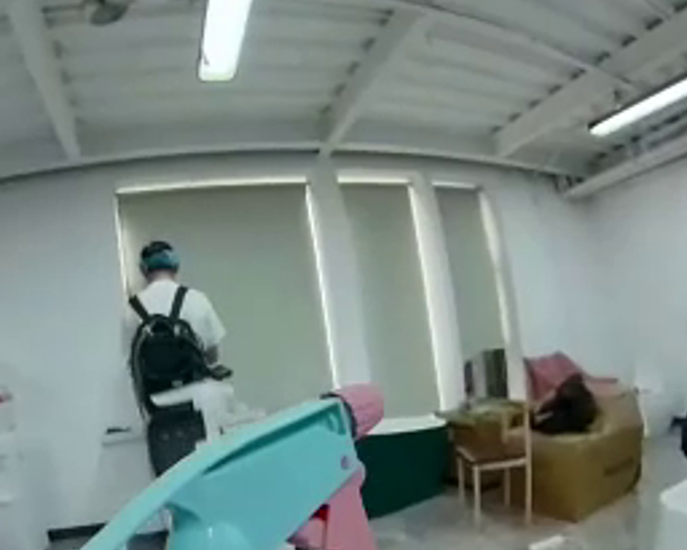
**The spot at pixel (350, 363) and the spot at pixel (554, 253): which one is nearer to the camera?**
The spot at pixel (350, 363).

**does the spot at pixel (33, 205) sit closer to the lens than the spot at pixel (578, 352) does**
yes

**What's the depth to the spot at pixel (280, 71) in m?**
2.54 metres, roughly.

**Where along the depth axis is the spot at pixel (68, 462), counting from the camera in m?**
Looks like 2.03 metres.

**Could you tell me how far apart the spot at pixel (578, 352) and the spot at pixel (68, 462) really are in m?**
My estimate is 4.69 metres.

